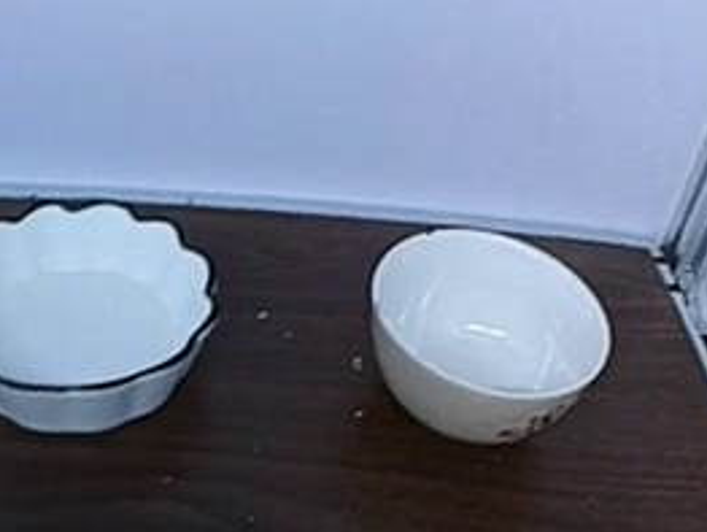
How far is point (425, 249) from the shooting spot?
46.4 centimetres

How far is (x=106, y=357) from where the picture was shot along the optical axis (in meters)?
0.44

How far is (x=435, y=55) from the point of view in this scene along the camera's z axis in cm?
55.7

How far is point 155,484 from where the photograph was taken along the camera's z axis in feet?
1.30

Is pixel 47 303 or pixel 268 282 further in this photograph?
pixel 268 282

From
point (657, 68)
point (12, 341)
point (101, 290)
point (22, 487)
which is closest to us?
point (22, 487)

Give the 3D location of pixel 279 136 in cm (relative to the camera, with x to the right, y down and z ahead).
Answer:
(-4.6, -8.2, 58.0)

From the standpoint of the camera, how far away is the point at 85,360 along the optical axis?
1.437 ft

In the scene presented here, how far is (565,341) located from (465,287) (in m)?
0.06

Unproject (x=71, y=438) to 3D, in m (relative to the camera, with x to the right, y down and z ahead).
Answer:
(-0.131, 0.080, 0.406)

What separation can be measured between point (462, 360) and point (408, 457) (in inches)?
2.40

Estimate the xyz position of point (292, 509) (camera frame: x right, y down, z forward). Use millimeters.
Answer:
(-26, 108, 399)

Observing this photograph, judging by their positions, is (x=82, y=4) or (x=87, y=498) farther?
(x=82, y=4)

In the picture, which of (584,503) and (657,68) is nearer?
(584,503)

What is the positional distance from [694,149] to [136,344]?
1.324ft

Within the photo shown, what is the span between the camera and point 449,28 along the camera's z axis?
1.791 feet

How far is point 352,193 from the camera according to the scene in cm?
61.2

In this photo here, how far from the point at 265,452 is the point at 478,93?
27.7 cm

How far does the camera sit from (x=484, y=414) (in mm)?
400

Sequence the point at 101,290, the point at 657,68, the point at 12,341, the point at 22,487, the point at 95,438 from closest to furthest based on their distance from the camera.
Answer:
the point at 22,487
the point at 95,438
the point at 12,341
the point at 101,290
the point at 657,68

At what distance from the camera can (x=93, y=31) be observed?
1.707ft

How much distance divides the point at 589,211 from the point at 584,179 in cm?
2.8

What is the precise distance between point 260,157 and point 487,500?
0.27 meters
